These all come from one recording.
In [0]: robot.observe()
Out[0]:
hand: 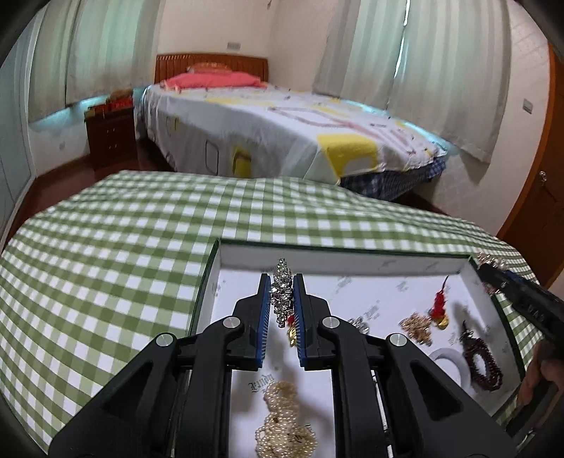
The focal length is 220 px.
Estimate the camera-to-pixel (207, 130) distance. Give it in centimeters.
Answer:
Approx. 63.8 cm.
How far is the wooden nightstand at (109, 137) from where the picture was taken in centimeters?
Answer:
Approx. 125.3 cm.
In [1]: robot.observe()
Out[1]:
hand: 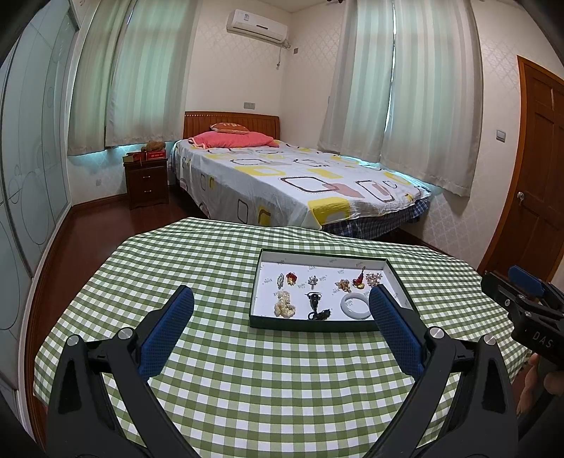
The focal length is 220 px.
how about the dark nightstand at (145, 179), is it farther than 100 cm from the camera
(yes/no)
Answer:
Yes.
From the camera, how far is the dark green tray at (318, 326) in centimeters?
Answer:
Approx. 34.0 cm.
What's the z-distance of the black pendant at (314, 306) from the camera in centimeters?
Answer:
Approx. 40.2 cm.
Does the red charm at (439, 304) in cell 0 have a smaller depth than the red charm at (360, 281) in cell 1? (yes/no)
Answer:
Yes.
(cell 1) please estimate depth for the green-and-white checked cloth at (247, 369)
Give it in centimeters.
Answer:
Approx. 27.1 cm.
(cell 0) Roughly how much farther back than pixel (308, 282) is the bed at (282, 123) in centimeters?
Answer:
Approx. 22.9 cm.
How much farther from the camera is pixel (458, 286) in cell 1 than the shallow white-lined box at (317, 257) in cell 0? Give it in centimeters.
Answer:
27.5 cm.
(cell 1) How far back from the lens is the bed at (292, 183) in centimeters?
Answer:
Approx. 93.8 cm.
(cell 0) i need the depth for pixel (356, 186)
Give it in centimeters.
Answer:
Approx. 51.2 cm.
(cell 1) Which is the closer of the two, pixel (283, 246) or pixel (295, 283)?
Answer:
Pixel (295, 283).
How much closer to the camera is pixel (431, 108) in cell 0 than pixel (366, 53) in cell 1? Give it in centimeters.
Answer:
44.1 cm.
